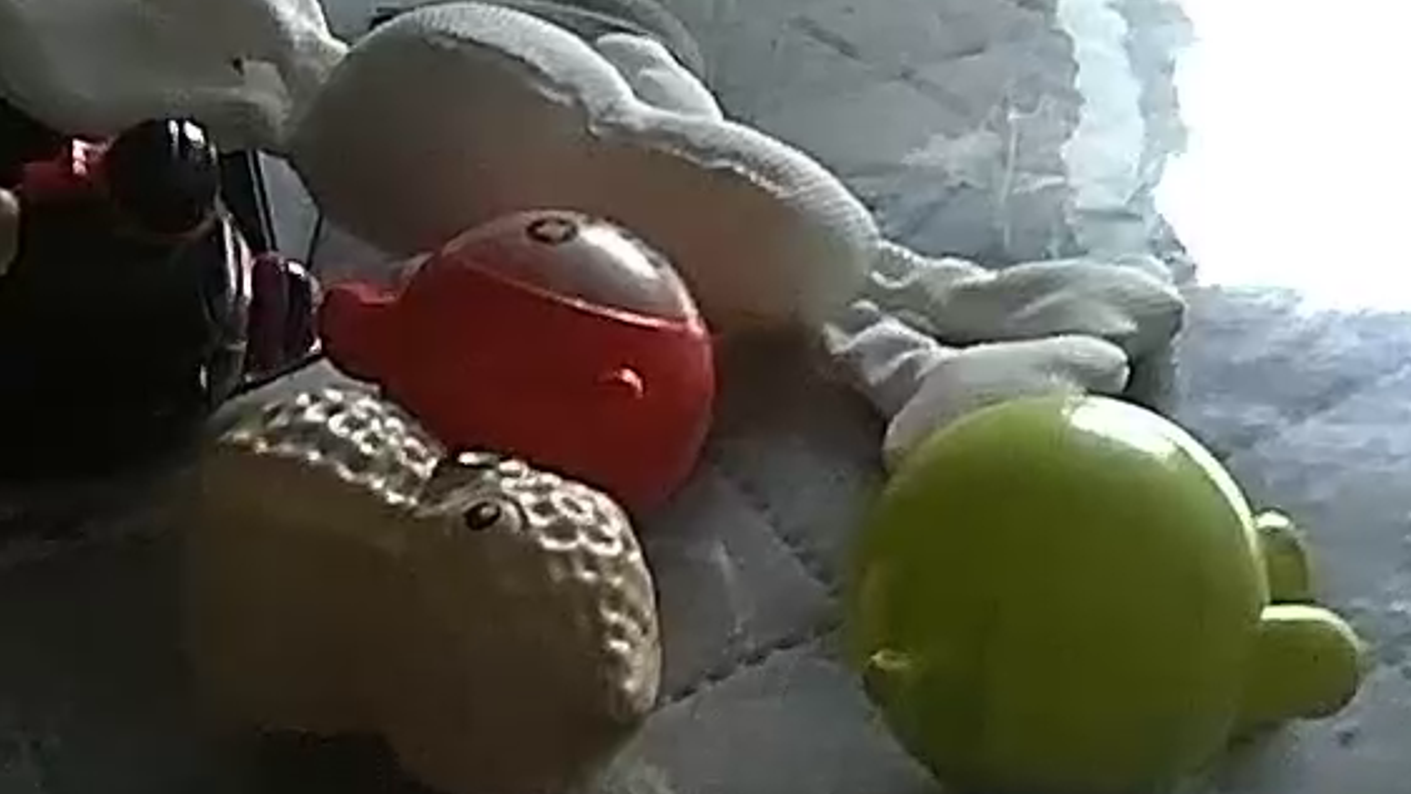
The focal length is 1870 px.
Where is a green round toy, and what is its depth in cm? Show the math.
Position in the image: (1055, 596)
Edge pixels: (981, 406), (1179, 790)
Apparent span = sqrt((1179 - 981)^2 + (790 - 406)^2) = 432 px
Actual span ≈ 4.9 cm
Distance from the camera = focal length * actual span / apparent span = 1870 * 4.9 / 432 = 21.2 cm
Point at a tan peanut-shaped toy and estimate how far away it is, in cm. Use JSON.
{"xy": [428, 621], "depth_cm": 21.6}
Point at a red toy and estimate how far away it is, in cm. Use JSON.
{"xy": [553, 350], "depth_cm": 24.9}
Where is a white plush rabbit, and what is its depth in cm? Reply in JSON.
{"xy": [566, 144], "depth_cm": 30.3}
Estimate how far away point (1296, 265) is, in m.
0.333
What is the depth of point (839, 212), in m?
0.311
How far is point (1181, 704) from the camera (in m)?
0.203
